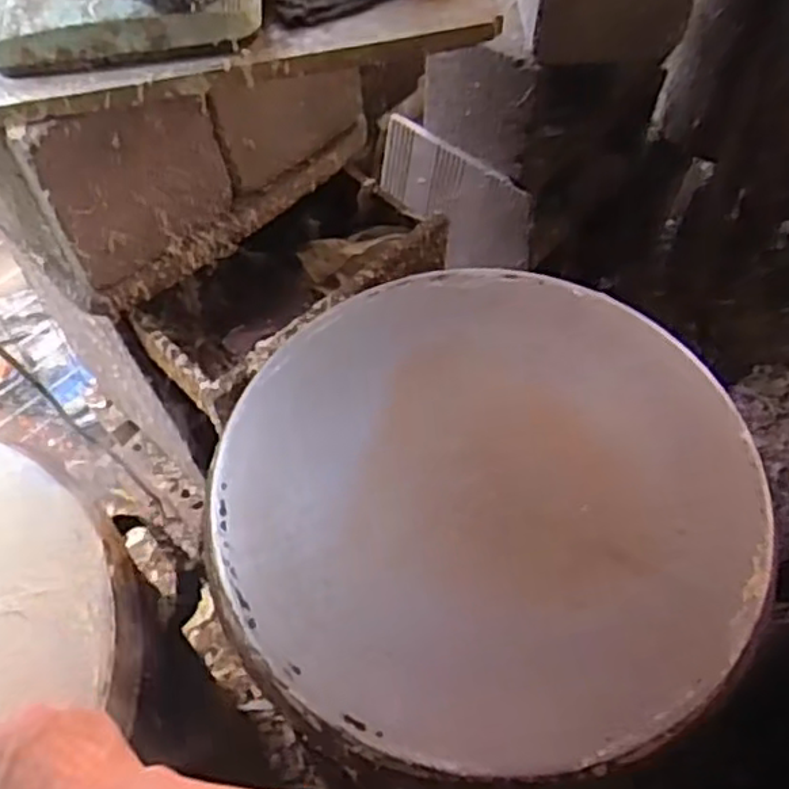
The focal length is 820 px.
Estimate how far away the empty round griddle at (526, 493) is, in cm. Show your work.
Edges: (209, 522), (774, 522)
True size ~ 39.1 cm
Size in the image = 774 - 209 = 565 px
Distance = focal length * true size / size in the image = 820 * 39.1 / 565 = 56.7 cm
